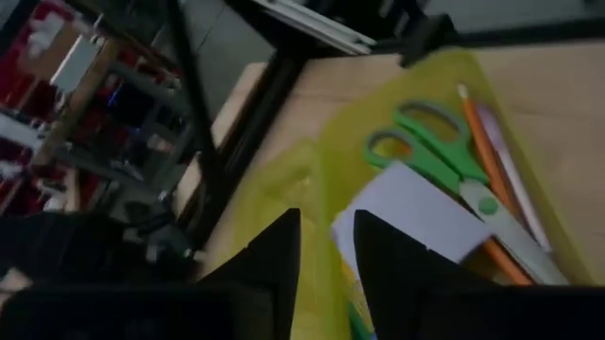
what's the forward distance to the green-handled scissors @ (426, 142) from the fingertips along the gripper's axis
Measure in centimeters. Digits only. 14.1
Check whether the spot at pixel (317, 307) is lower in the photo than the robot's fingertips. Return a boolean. true
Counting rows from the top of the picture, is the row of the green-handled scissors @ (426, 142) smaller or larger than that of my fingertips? smaller
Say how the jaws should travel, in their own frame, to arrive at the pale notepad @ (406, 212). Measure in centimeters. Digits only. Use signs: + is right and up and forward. 5.5, -3.6, 8.0
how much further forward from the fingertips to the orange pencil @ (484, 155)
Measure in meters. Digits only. 0.102
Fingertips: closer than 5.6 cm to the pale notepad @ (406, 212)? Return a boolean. false
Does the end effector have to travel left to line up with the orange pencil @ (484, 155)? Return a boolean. false
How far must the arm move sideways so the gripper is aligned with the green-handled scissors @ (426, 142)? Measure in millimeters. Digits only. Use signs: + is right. 86
